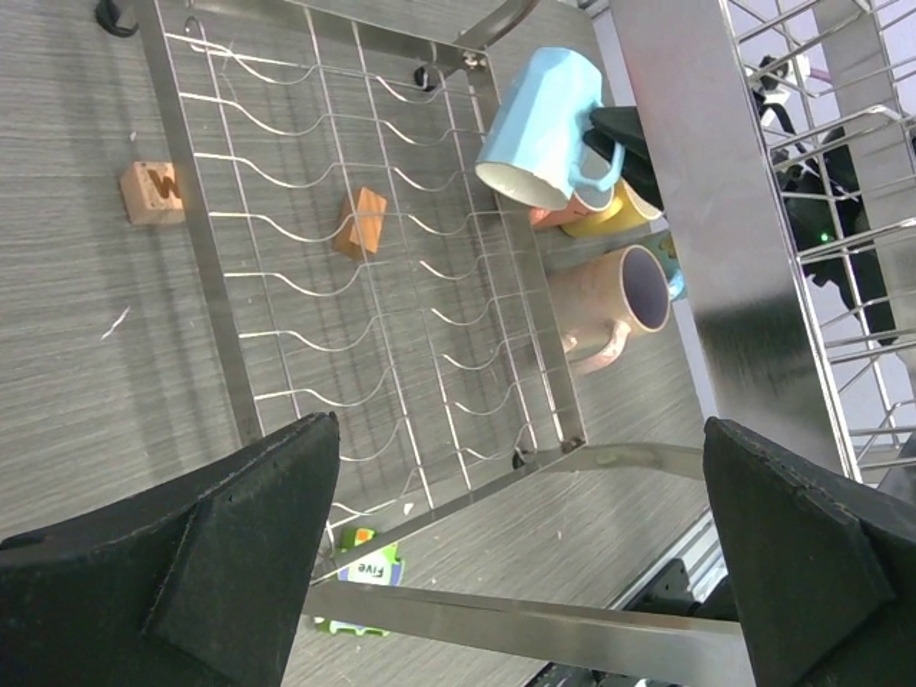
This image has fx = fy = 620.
### The cup seen at x=611, y=292 - right of the hand or not?
yes

### How far back from the lens is the light blue mug seen at x=531, y=156, in m? Digits only.
0.461

### What's the camera depth reading for the cup seen at x=611, y=292, in m? Digits only.
0.576

